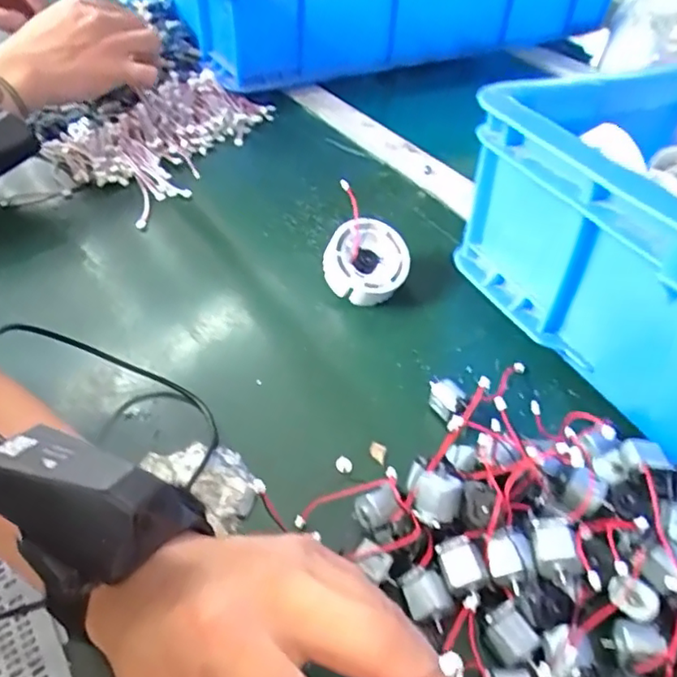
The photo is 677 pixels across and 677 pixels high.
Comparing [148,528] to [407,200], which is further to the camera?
[407,200]

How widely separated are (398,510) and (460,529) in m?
0.03

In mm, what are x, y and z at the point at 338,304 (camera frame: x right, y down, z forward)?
(0, -24, 418)

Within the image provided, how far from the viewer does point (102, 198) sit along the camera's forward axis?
0.51 metres

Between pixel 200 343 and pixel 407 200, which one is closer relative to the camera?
pixel 200 343

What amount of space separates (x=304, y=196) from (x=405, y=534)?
12.54 inches

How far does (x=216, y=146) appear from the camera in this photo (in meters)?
0.57

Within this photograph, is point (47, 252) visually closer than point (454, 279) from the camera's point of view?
No

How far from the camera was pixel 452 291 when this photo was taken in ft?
1.36

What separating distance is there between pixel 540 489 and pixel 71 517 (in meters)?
0.21

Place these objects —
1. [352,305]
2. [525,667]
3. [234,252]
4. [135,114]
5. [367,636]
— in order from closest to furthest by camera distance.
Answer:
[367,636], [525,667], [352,305], [234,252], [135,114]

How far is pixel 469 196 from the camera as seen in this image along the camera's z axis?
20.77 inches

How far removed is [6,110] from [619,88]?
0.45 meters

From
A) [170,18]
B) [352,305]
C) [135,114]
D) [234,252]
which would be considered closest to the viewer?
[352,305]

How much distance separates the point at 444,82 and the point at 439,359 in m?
0.41

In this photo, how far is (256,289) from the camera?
1.463ft

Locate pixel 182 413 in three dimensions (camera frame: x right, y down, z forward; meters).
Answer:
(-0.094, 0.045, 0.356)

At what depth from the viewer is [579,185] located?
0.29 m

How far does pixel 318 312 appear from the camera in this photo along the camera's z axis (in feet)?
1.38

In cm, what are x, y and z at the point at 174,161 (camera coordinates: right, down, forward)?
(-15.1, -16.3, 54.1)

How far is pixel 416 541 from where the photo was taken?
0.27 m

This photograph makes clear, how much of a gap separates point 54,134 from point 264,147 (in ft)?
0.66

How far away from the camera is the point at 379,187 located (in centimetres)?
50.3
